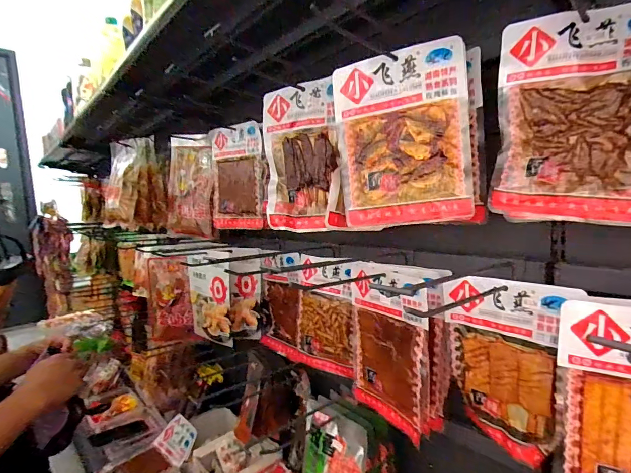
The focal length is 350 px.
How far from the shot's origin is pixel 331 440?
2.154ft

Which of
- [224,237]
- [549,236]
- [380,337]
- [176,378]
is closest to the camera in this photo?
[549,236]

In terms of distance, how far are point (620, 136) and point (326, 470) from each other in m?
0.663

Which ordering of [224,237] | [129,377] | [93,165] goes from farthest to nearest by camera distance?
[93,165] > [129,377] > [224,237]

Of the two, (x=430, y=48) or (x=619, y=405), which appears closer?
(x=619, y=405)

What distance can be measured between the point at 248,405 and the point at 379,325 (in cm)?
46.3

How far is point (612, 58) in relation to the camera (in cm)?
35.4

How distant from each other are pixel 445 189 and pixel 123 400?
4.432 feet

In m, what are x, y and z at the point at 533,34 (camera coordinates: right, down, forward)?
(0.237, -0.220, 0.385)

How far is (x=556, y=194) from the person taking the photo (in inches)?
15.06

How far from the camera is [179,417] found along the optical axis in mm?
1057

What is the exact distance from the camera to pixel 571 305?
0.378 metres

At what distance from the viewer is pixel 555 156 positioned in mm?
380

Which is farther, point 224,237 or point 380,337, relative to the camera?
point 224,237

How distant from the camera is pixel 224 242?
37.78 inches

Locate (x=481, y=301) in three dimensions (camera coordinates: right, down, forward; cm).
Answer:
(23.3, 9.1, 49.8)

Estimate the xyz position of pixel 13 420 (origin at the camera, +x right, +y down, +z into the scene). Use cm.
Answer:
(-53.9, 33.0, 63.3)

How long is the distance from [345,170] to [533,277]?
284 mm

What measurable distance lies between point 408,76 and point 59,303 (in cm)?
257.4

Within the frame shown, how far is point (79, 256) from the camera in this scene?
2028 mm

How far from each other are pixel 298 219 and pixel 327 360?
0.339 m

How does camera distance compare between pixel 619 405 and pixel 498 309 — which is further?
pixel 498 309

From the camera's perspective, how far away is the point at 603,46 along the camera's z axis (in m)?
0.358
